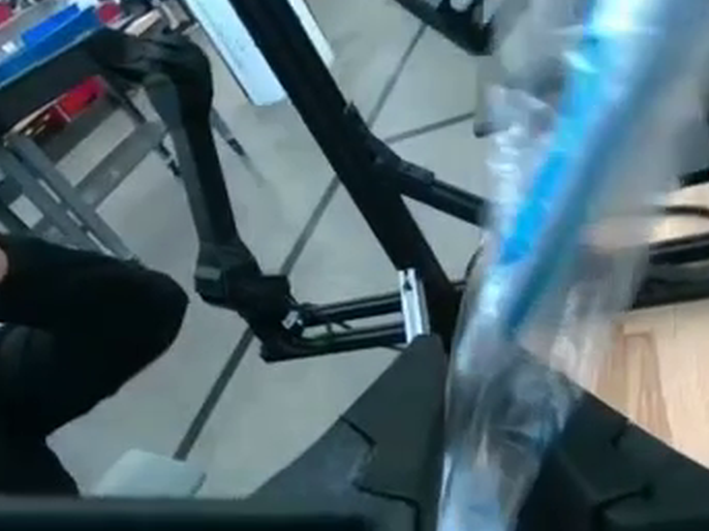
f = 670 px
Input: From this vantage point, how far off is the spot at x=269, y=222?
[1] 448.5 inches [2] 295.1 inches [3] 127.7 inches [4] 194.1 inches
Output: [3] 127.7 inches
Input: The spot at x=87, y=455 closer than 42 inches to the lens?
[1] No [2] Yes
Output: [1] No
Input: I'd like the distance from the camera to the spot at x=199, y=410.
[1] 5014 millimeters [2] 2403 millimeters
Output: [2] 2403 millimeters
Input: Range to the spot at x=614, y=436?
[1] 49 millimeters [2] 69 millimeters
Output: [2] 69 millimeters
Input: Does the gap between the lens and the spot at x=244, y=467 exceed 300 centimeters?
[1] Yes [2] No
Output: [2] No
